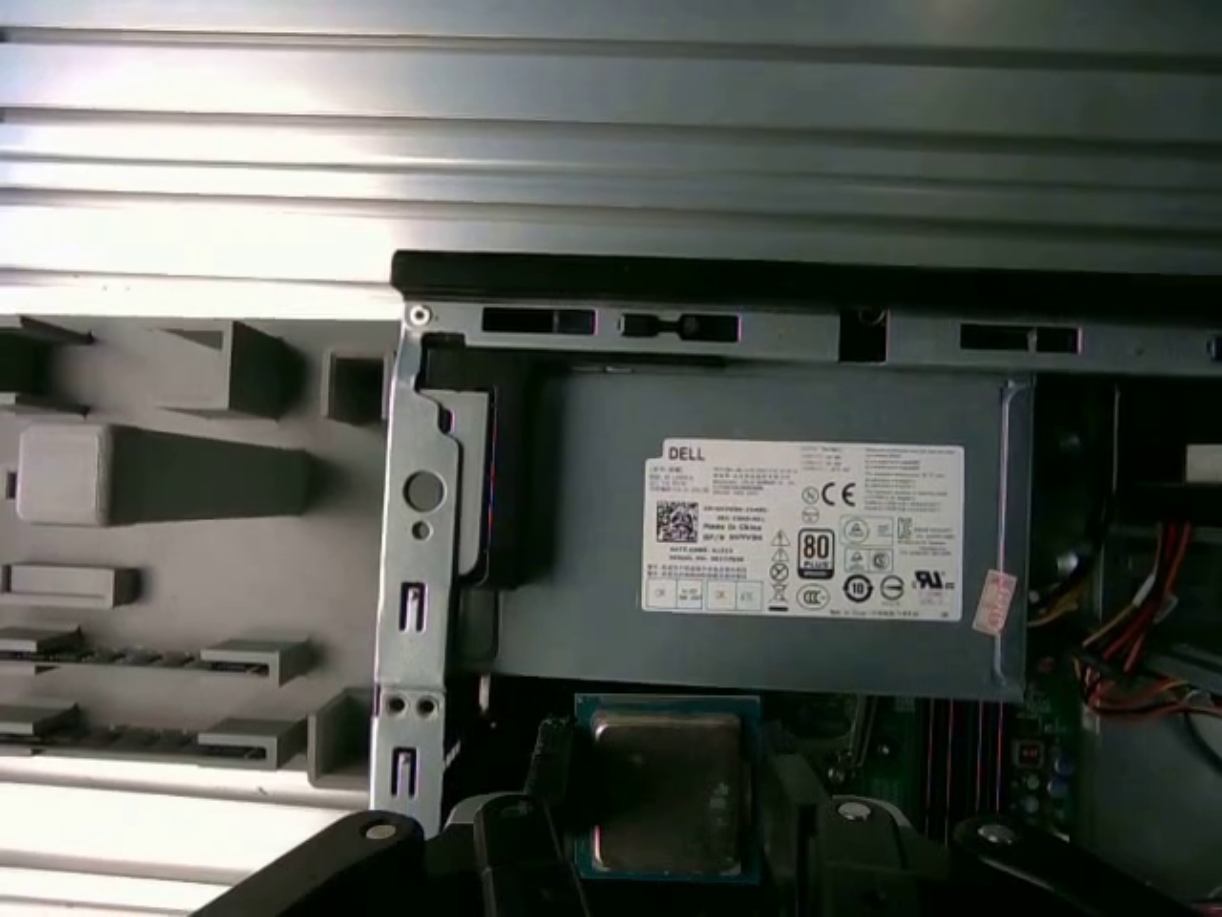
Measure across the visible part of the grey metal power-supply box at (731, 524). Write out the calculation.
Real span: about 11.6 cm
Endpoints: (549, 517), (1024, 537)
Apparent span = sqrt((1024 - 549)^2 + (537 - 517)^2) = 475 px
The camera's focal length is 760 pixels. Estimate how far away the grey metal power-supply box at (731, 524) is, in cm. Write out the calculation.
Distance = focal length * real span / apparent span = 760 * 11.6 / 475 = 18.6 cm
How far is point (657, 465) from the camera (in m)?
0.19
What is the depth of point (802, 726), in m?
0.32
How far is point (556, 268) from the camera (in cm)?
17.7
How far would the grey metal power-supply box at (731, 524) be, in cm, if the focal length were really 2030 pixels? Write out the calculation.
Distance = focal length * real span / apparent span = 2030 * 11.6 / 475 = 49.6 cm
